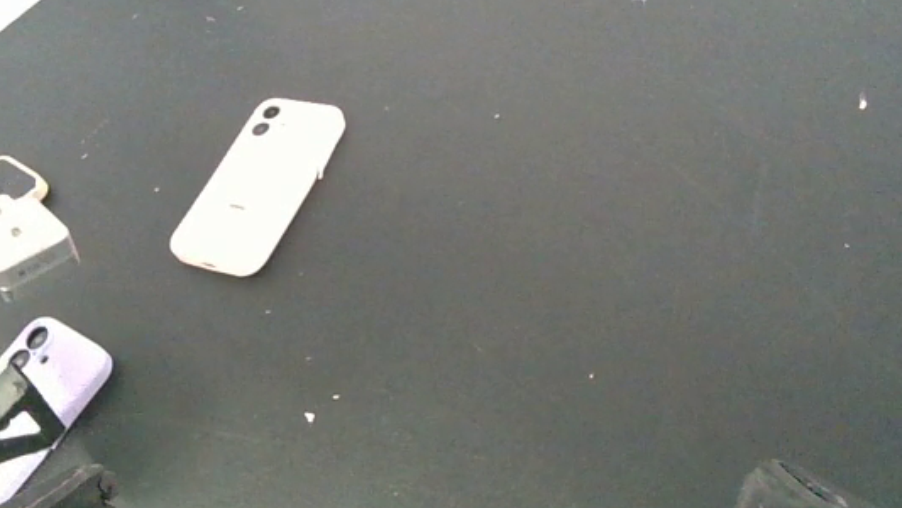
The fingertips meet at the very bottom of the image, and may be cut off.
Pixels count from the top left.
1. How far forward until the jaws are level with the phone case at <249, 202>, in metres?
0.361
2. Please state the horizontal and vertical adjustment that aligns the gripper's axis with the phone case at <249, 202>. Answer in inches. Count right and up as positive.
-4.8, -3.5
